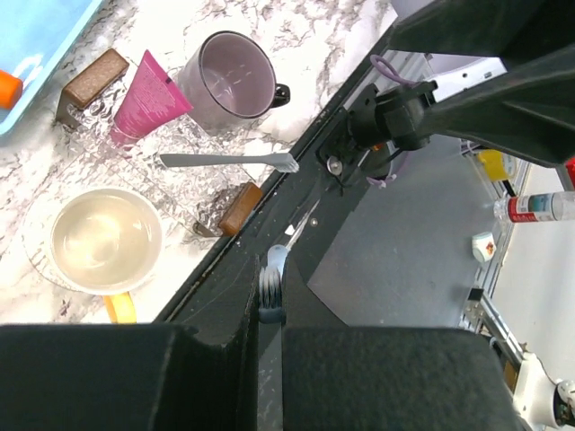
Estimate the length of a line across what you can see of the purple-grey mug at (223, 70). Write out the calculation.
Physical size: about 8.5 cm
Opposite edges: (208, 38), (248, 120)
Size in pixels = sqrt((248 - 208)^2 + (120 - 38)^2) = 91 px
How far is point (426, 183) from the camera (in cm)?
70.2
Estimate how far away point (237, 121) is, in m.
0.364
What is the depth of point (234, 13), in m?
0.463
